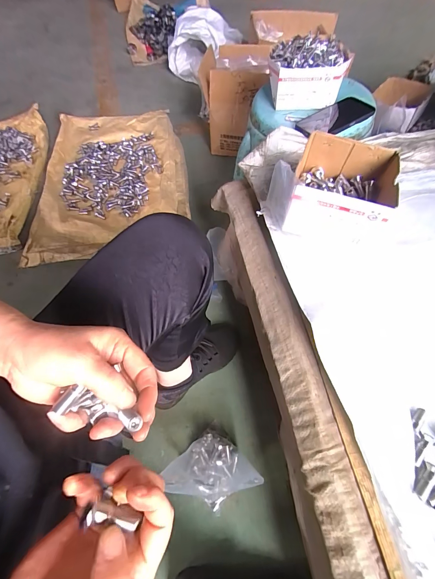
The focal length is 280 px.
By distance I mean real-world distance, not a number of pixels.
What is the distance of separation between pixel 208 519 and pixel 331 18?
1.568 m

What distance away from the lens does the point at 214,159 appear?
3.652ft

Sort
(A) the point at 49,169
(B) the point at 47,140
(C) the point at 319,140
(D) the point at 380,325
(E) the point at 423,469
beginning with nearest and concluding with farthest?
(E) the point at 423,469
(D) the point at 380,325
(C) the point at 319,140
(A) the point at 49,169
(B) the point at 47,140

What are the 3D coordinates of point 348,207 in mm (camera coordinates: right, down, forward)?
(166, -105, 357)

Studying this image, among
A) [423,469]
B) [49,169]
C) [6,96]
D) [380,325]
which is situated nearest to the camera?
[423,469]

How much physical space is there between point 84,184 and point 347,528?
1.164 metres

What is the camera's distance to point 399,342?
1.179 feet

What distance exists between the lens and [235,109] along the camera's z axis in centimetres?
93.2

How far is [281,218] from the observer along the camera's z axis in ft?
1.382

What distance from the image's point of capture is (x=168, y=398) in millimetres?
594

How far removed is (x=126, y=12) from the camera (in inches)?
77.33

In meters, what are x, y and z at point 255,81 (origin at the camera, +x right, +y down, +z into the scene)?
(0.112, -0.622, 0.841)

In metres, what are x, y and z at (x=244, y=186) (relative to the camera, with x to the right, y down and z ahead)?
(0.051, -0.197, 0.538)

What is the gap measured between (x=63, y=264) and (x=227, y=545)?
80.1 centimetres

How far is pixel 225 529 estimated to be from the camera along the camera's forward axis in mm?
524

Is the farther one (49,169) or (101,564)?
(49,169)

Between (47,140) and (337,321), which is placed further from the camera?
(47,140)

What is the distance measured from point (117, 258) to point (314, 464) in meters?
0.331

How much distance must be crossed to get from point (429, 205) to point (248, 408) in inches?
19.96

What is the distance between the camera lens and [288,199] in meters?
0.389

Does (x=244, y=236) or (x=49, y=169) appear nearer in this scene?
(x=244, y=236)

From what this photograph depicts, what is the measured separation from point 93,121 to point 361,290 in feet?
4.494

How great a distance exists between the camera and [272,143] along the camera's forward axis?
1.792 ft
